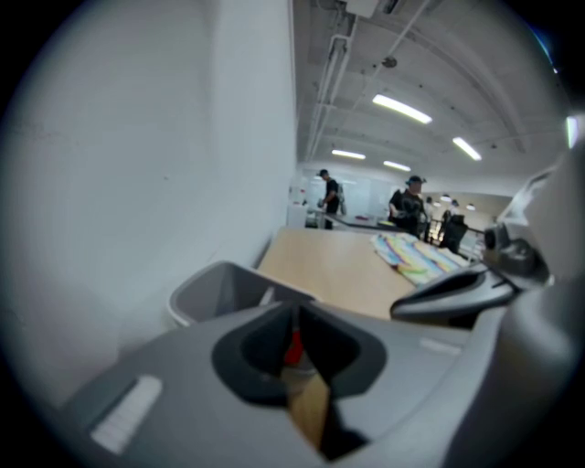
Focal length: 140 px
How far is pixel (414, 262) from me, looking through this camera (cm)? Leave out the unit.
40.1

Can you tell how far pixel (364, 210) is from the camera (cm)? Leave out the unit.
460.0

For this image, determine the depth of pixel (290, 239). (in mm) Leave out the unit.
582

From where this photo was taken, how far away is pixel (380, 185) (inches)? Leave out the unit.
171.3

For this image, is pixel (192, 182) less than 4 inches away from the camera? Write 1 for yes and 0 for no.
0

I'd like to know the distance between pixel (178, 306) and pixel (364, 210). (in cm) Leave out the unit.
530.5

